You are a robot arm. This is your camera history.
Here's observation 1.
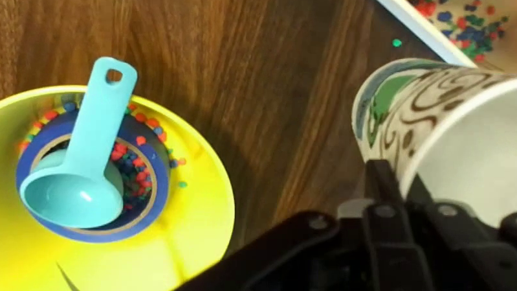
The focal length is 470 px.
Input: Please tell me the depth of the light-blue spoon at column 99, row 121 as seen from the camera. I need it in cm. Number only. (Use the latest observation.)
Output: 27.9
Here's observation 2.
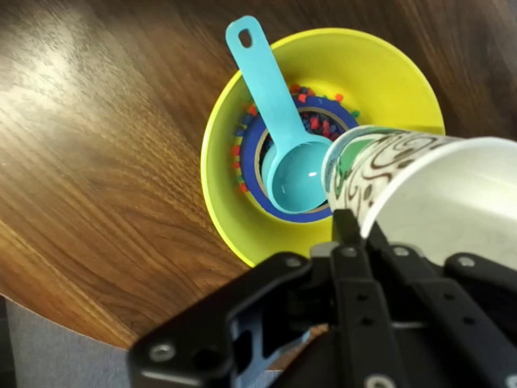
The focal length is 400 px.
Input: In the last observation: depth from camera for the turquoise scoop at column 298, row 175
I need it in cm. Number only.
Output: 29.2
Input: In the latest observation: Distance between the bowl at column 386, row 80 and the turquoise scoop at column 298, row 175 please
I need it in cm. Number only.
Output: 9.4
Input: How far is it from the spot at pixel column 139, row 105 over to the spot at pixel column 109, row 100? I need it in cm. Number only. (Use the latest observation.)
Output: 2.1
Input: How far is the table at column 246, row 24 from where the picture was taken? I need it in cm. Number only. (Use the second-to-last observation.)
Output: 33.3
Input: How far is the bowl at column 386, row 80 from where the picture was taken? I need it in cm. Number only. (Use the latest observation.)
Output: 28.6
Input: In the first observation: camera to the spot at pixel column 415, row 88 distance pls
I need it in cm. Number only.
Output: 17.7
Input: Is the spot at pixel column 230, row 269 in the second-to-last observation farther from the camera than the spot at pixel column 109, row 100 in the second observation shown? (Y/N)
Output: N
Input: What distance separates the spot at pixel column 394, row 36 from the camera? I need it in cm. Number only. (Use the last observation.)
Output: 32.4
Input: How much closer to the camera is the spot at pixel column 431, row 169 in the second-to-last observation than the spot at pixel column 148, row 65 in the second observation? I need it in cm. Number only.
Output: 6.9
